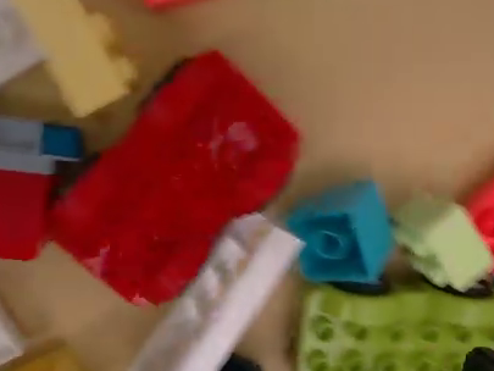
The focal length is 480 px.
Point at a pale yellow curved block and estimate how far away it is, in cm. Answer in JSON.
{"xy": [78, 44], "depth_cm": 16.3}
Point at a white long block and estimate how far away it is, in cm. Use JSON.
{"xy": [214, 330], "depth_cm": 18.6}
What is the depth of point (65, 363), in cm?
20.9
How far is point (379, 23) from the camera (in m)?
0.202
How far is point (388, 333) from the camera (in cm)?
20.7
